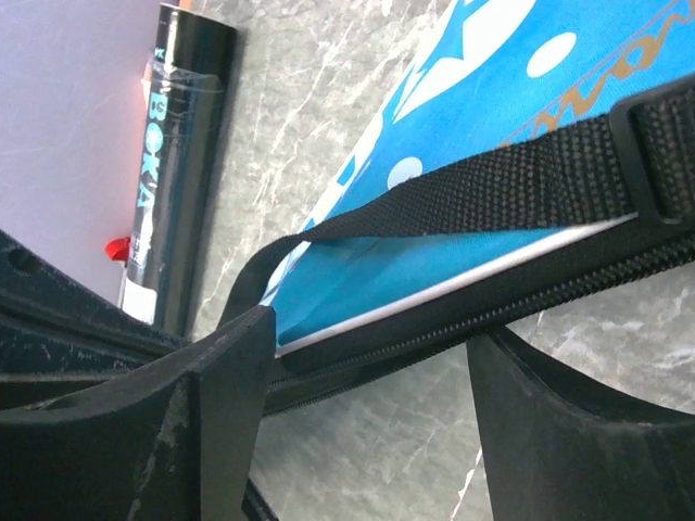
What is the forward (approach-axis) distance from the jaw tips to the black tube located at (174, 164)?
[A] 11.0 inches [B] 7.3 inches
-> A
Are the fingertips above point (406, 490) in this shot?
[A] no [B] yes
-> B
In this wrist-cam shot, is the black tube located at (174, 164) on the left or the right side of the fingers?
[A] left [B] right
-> A
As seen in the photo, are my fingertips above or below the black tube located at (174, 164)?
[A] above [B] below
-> B
